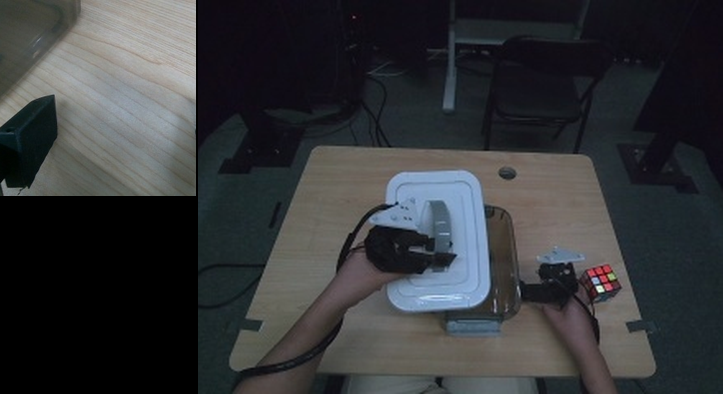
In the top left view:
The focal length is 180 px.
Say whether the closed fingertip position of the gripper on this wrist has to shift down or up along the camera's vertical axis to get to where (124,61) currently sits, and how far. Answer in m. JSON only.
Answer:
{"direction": "up", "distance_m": 0.032}

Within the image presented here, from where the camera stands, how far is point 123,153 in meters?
0.095

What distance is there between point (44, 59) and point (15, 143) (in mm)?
80

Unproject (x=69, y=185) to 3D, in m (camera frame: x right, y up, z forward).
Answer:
(-0.014, -0.044, 0.090)

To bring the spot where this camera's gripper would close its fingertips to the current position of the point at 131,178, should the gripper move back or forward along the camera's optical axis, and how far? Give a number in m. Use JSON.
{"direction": "back", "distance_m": 0.023}

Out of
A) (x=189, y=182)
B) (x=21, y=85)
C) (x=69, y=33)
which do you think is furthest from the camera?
(x=69, y=33)

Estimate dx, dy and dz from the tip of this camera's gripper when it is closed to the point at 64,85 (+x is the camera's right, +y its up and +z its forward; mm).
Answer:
(-38, 15, 6)

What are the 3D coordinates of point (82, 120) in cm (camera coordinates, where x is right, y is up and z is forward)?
(-0.9, -1.3, 10.5)

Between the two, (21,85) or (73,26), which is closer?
(21,85)

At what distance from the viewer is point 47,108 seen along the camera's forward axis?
80mm

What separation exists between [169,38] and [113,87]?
0.202ft

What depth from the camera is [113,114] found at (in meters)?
0.106

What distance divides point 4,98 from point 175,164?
108 mm

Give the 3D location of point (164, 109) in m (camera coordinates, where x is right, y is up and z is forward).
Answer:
(0.040, -0.007, 0.105)

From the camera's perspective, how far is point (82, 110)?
10.8 centimetres

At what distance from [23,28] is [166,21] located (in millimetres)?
115

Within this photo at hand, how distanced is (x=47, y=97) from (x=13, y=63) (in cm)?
5.9

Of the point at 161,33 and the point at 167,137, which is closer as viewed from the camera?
the point at 167,137

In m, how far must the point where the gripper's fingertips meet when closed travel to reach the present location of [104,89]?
0.017

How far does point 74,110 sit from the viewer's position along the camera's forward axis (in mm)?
108

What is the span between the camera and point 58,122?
106 millimetres

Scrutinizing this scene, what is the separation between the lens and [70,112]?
0.354 feet

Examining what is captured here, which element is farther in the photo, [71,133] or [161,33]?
[161,33]

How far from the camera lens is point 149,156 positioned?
9.3 cm

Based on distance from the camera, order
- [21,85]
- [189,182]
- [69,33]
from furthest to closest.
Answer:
[69,33] > [21,85] > [189,182]

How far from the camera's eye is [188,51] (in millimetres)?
125

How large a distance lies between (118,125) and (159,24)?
92 millimetres
